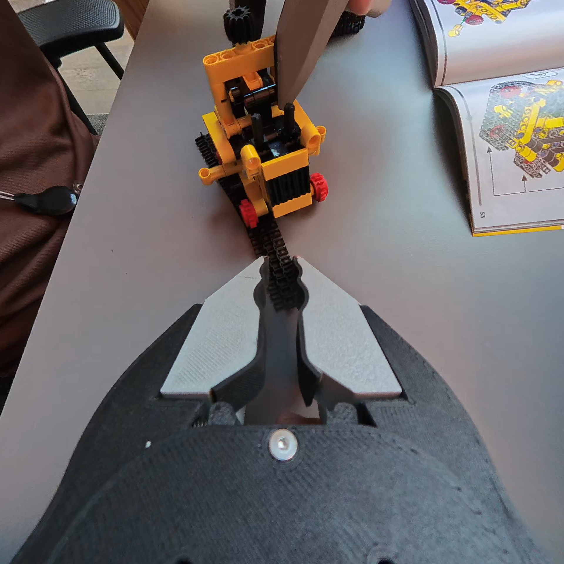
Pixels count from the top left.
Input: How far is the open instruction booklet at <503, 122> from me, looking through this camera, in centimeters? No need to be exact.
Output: About 15 cm from the camera.
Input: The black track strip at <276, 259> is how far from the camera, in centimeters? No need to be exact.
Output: 15 cm.
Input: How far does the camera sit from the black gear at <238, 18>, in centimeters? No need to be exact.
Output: Approximately 10 cm.
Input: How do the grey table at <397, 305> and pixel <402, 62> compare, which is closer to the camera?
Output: The grey table at <397, 305> is nearer the lens.
